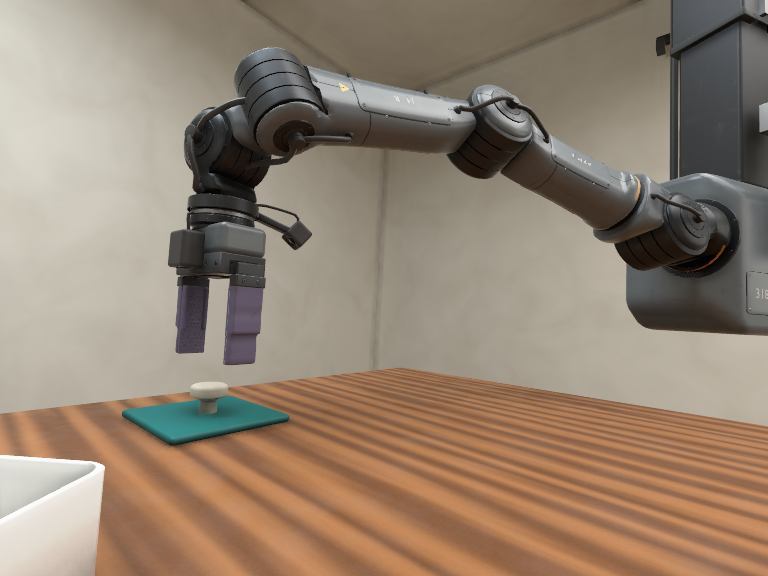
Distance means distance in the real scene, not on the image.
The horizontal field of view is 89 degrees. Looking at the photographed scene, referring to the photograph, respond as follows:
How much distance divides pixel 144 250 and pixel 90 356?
22.72 inches

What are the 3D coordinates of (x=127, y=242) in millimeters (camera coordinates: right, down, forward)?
(-1313, -233, 2019)

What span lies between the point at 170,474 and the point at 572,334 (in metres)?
2.53

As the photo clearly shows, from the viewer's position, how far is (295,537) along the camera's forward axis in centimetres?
20.4

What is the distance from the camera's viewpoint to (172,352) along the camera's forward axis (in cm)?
218.4

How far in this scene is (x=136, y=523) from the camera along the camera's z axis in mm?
210

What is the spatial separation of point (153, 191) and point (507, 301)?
225.6 cm

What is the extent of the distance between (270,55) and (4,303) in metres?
2.01

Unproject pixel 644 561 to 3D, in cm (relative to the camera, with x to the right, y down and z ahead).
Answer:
(13.2, 13.8, 19.9)

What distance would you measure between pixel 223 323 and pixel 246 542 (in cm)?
239.4

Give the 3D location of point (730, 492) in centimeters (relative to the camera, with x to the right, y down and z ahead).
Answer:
(25.5, 15.1, 29.0)

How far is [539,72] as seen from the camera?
270.7 centimetres

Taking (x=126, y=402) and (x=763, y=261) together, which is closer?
(x=126, y=402)

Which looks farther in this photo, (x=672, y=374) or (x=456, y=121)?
(x=672, y=374)

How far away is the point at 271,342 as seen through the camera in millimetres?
2669

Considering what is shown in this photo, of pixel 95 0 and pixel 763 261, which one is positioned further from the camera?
pixel 95 0

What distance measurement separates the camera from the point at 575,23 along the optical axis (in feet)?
8.36

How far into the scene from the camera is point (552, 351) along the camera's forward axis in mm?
2501

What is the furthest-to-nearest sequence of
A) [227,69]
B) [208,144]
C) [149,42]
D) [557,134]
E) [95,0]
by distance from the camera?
[557,134] > [227,69] > [149,42] > [95,0] > [208,144]

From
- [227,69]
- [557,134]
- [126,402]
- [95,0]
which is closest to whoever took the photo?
[126,402]

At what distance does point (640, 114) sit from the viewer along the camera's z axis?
2.30m

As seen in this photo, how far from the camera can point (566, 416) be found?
1.640 feet

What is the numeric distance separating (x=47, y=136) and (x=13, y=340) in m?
0.92
